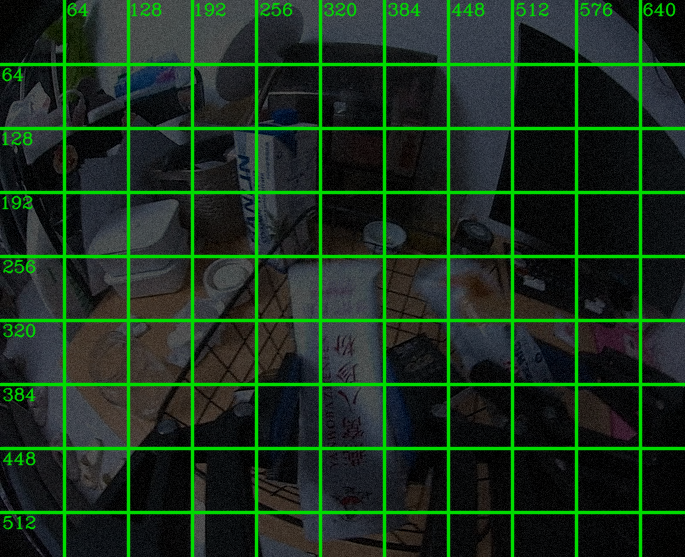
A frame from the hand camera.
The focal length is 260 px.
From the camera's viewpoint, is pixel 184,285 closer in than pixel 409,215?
Yep.
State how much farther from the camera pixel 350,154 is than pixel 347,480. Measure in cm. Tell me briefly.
Looks like 26.0cm.
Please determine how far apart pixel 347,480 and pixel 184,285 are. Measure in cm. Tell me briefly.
Straight line: 35.1cm.
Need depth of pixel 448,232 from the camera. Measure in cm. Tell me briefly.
Close to 40.3cm.
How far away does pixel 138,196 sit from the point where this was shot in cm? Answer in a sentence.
The depth is 32.8cm.
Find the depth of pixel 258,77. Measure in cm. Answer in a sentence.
The camera is 31.3cm from pixel 258,77.
